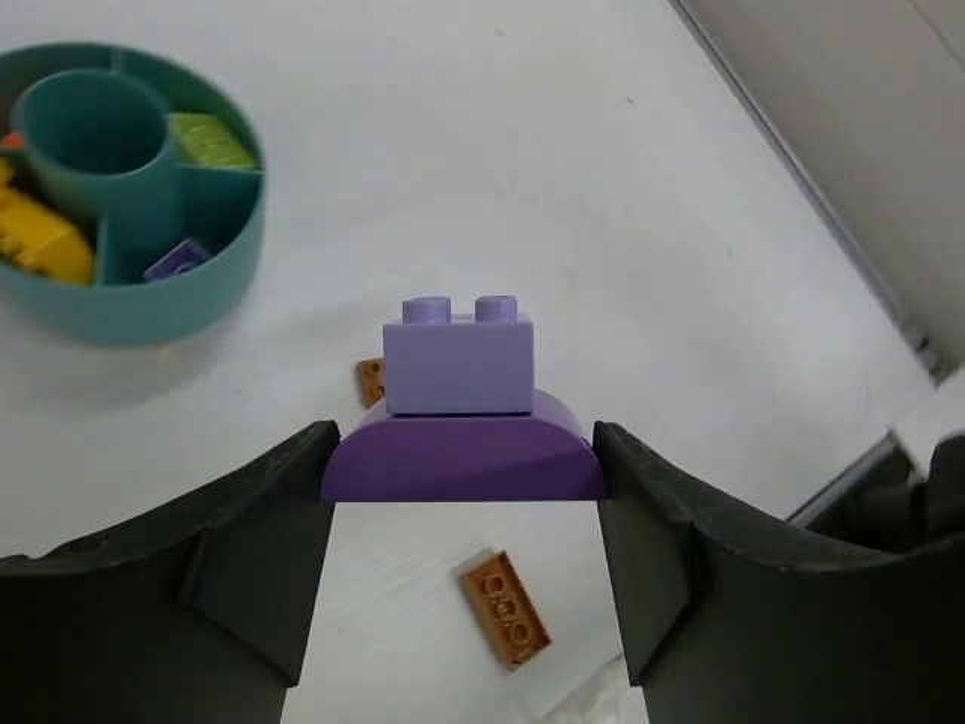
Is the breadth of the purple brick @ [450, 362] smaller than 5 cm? yes
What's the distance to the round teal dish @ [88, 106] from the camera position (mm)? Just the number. 290
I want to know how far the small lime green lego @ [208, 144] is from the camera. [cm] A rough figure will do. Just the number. 33
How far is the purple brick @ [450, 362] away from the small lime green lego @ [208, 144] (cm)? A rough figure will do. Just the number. 28
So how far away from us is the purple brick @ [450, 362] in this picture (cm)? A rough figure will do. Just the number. 12
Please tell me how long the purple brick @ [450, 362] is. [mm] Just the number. 31
